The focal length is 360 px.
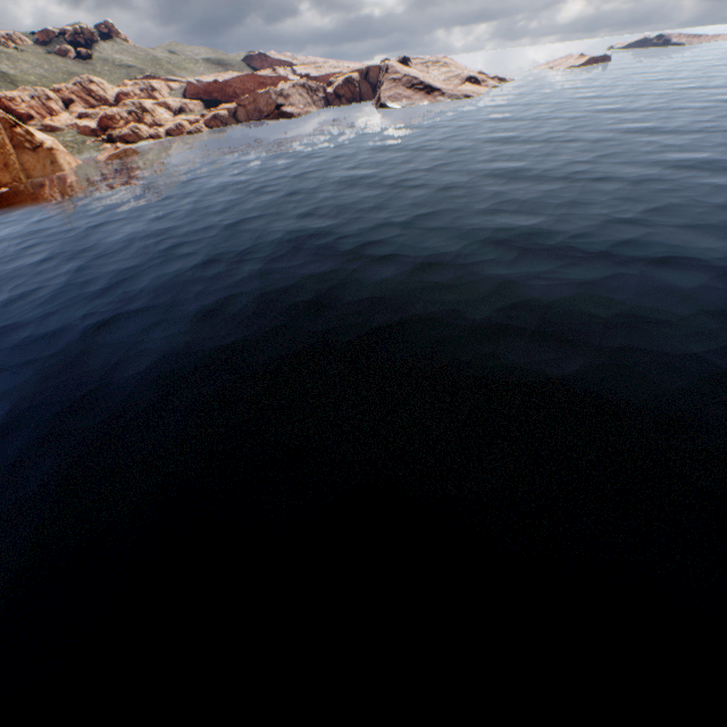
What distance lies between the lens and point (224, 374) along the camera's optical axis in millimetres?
20953

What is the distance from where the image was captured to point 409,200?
41156mm

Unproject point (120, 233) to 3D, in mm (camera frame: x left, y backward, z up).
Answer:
(28564, -42812, 15319)

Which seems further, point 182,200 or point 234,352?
point 182,200

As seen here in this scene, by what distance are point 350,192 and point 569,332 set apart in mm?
34768

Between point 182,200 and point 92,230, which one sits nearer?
point 92,230

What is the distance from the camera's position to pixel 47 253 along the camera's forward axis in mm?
39969

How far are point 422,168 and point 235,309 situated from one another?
3810 cm

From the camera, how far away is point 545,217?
33438 mm

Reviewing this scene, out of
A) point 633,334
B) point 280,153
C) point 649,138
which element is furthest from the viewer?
point 280,153

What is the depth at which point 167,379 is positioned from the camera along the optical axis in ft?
69.3

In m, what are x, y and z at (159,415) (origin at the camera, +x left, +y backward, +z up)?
(10.67, -19.02, -2.70)

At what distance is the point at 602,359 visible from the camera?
18734 millimetres

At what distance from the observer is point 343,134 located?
79438 millimetres

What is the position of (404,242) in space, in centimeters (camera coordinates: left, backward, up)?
(-370, -3244, 1080)

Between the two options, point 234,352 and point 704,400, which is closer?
point 704,400

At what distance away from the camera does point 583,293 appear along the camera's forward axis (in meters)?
23.5

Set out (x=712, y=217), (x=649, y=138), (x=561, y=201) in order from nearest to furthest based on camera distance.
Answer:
(x=712, y=217) < (x=561, y=201) < (x=649, y=138)

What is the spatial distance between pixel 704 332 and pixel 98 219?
207ft

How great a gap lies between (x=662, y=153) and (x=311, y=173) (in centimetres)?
4614

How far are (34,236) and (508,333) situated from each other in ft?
186

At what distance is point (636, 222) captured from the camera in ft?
101

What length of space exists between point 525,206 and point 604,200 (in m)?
7.32
